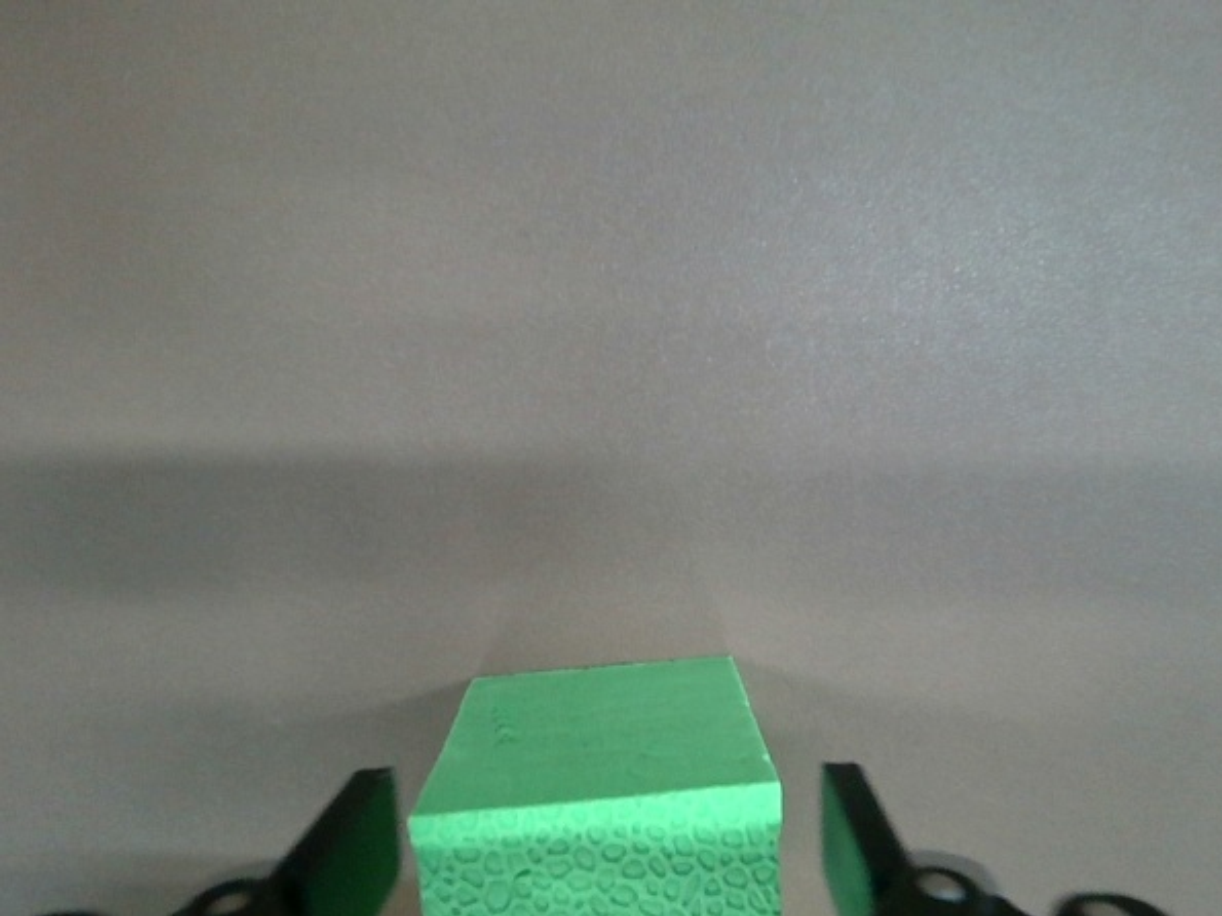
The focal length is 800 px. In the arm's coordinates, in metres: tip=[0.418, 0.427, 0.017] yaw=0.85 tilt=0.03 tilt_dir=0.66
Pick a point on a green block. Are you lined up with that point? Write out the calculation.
Green block: at (596, 820)
Going straight down, the gripper lands at: (609, 785)
Gap right in the picture: about 0.000 m
Gap up in the picture: about 0.016 m (measured parallel to the ground, though from here the point appears below the landing spot)
Picture right, in the arm's axes = (cos(yaw), sin(yaw)) = (cos(0.85), sin(0.85)) = (0.660, 0.751)
Picture up, in the arm's axes = (-sin(yaw), cos(yaw)) = (-0.751, 0.660)
Move = gap right * picture right + gap up * picture up = 0.000 * (0.660, 0.751) + 0.016 * (-0.751, 0.660) = (-0.012, 0.011) m
New position = tip + move = (0.418, 0.427) + (-0.012, 0.011) = (0.406, 0.438) m
Length of the move = sqrt((-0.012)^2 + 0.011^2) = 0.016 m
Lined up (within 0.02 m)? 0.016 < 0.02, so yes
